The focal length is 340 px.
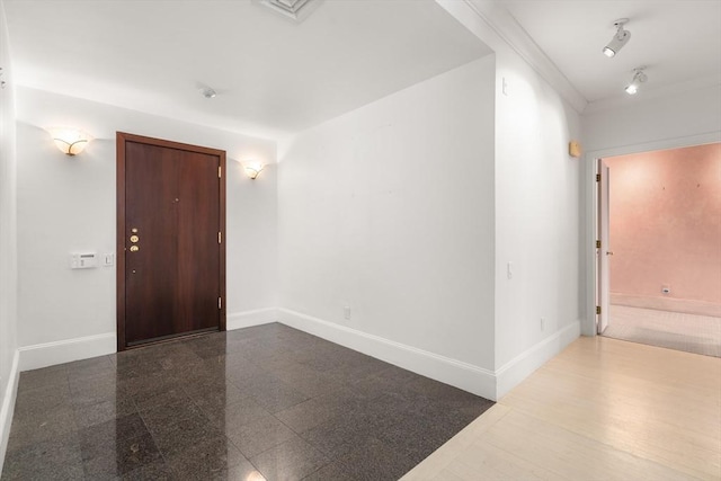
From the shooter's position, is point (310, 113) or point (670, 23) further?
point (310, 113)

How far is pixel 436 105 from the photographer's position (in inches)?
113

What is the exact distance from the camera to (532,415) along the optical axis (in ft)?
7.55

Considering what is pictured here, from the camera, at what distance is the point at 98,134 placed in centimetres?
350

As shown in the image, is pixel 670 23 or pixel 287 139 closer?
pixel 670 23

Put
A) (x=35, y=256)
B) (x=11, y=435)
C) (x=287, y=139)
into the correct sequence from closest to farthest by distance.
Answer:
1. (x=11, y=435)
2. (x=35, y=256)
3. (x=287, y=139)

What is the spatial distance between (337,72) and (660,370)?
393 cm

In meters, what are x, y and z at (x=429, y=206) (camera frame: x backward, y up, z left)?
(-2.92, 0.29, -0.60)

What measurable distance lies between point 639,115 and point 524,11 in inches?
94.3

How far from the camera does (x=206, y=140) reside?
4.25 meters

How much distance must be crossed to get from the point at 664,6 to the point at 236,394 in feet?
13.6

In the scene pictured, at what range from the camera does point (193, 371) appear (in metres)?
3.06

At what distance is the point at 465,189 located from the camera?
8.79 ft

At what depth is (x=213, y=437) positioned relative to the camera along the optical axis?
205 cm

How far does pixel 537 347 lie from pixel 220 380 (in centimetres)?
287

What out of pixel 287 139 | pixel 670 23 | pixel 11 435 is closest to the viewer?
pixel 11 435

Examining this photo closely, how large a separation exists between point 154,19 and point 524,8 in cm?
249

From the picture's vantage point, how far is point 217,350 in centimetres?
360

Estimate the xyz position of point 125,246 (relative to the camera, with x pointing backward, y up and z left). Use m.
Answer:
(-3.64, -0.06, 2.54)

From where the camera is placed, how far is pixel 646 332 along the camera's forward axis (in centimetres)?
417

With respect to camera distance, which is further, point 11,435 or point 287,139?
point 287,139

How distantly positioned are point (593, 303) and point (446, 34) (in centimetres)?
356

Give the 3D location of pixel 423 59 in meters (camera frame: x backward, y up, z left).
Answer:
(-2.60, 1.40, -0.48)
